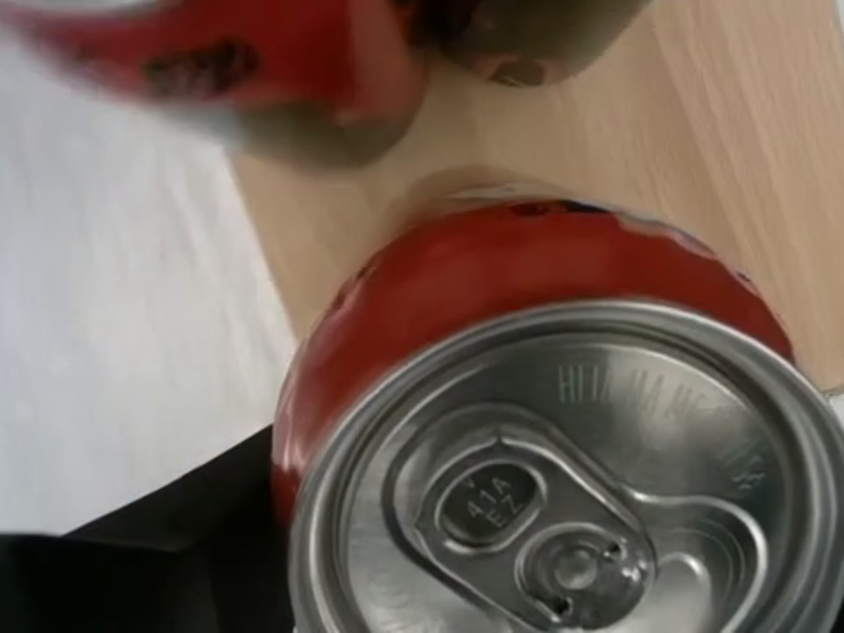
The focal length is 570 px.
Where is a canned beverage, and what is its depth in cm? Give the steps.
Location: (563, 458)
Edge pixels: (278, 414), (832, 414)
Apparent span = 832 − 278 = 554 px
Actual span ≈ 6.6 cm
Distance from the camera = focal length × actual span / apparent span = 570 × 6.6 / 554 = 6.8 cm
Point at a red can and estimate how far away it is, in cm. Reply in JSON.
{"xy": [531, 252], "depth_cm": 6.9}
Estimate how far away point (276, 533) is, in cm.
7.4
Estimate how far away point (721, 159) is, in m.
0.178
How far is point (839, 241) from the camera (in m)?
0.183
